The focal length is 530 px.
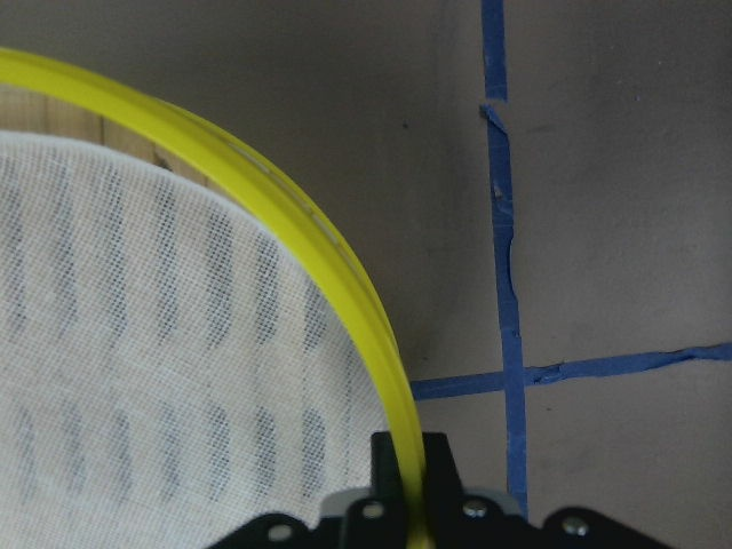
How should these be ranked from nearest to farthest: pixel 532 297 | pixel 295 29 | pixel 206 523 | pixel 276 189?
pixel 276 189, pixel 206 523, pixel 295 29, pixel 532 297

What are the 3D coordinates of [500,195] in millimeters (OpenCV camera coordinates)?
(61, -37, 247)

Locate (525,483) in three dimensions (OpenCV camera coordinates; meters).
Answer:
(0.080, 0.107, 0.272)

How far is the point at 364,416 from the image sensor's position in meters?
0.16

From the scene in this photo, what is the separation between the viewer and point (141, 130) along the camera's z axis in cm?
11.4

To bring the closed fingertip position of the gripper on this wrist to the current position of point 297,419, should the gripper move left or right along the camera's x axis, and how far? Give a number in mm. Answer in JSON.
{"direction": "left", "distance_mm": 33}

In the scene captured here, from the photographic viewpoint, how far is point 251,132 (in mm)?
234

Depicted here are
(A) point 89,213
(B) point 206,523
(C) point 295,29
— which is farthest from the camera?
(C) point 295,29

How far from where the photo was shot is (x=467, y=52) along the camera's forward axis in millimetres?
236

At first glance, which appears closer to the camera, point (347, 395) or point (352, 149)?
point (347, 395)

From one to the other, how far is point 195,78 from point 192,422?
148mm

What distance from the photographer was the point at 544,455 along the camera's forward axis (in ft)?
0.89

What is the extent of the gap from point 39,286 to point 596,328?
0.768ft

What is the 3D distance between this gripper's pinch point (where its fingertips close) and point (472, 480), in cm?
12.6

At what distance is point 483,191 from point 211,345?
14.7cm

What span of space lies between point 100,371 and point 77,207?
0.05 metres

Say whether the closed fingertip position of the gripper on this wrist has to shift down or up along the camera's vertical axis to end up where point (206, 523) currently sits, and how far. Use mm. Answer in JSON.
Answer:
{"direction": "down", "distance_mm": 19}

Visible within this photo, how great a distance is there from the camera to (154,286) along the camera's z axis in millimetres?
149

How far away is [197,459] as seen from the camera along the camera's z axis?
6.32 inches

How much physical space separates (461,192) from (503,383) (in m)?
0.10

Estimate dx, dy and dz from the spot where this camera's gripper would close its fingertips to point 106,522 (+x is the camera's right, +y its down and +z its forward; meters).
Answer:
(-0.091, 0.018, 0.001)

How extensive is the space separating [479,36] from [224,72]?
113 mm

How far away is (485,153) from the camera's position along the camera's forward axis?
0.24 metres

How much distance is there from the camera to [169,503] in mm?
162

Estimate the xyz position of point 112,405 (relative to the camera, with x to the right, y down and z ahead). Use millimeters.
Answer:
(-75, 39, 156)

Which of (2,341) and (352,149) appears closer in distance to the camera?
(2,341)
